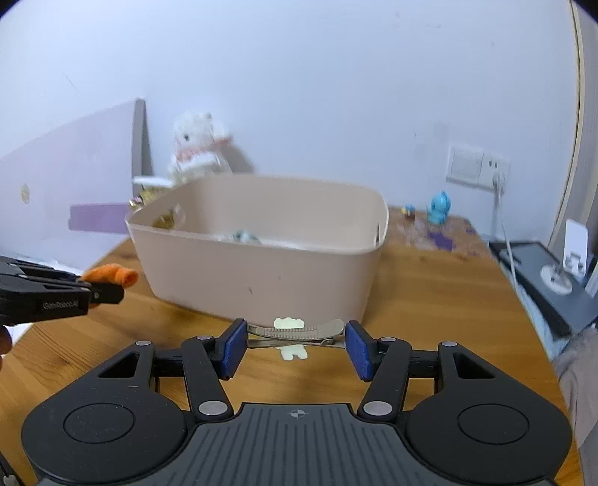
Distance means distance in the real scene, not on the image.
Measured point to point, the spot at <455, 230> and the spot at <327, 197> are 13in apart.
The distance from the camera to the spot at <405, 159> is 22in.
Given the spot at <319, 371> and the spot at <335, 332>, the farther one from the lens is the spot at <319, 371>.
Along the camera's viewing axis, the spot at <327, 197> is 16in out.
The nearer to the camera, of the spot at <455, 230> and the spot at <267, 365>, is the spot at <267, 365>.
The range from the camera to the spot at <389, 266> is 16in.
